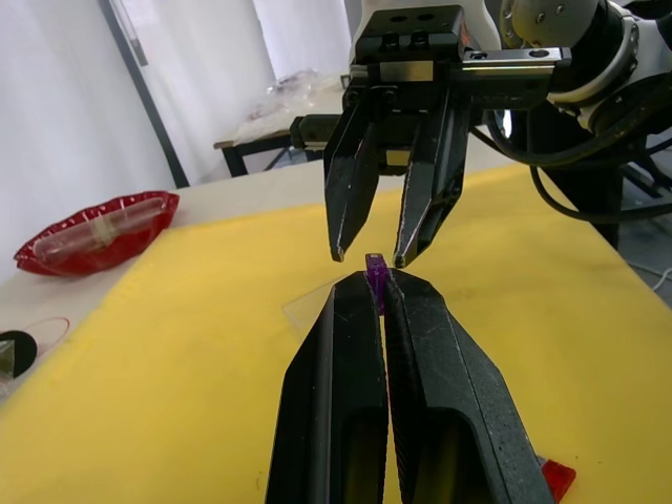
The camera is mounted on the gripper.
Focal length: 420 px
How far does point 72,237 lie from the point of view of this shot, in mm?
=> 612 mm.
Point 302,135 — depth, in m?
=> 0.204 m.
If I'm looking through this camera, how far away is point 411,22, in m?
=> 0.161 m.
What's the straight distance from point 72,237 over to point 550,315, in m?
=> 0.642 m.
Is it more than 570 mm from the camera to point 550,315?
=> No.
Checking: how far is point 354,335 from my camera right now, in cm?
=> 7.0 cm.
